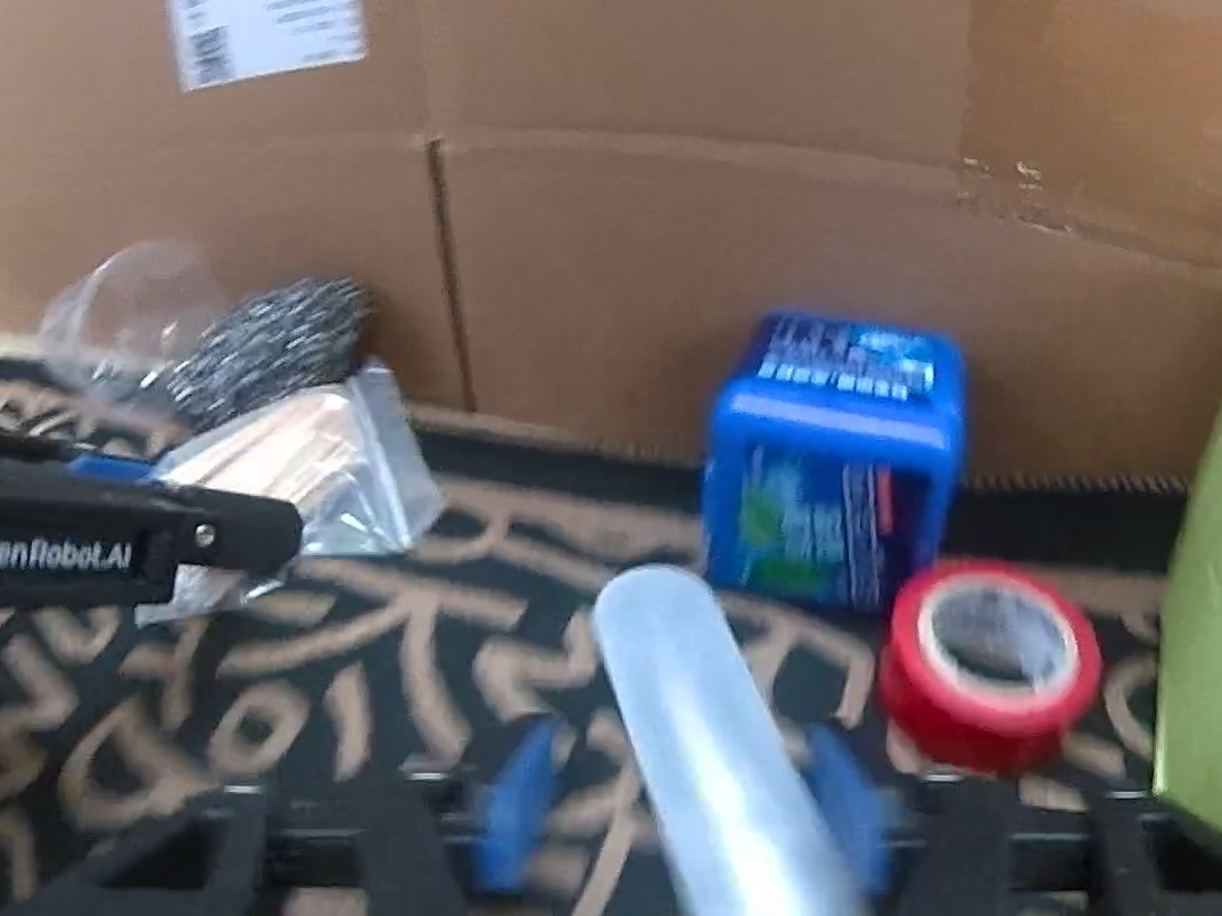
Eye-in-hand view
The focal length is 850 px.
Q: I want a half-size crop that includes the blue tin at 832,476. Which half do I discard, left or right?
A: Left.
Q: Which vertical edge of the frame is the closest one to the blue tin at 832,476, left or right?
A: Right.
